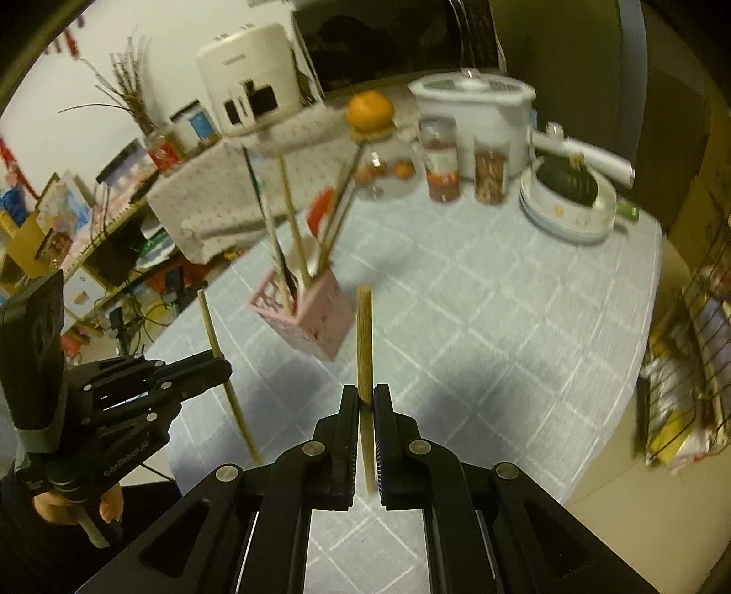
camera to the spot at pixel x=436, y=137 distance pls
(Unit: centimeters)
34.4 centimeters

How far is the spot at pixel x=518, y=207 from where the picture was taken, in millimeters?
399 millimeters

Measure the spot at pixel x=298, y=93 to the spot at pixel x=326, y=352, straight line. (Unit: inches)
25.7 inches

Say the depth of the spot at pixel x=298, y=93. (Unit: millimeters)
520 millimeters

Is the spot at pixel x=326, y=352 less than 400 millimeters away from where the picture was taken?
Yep

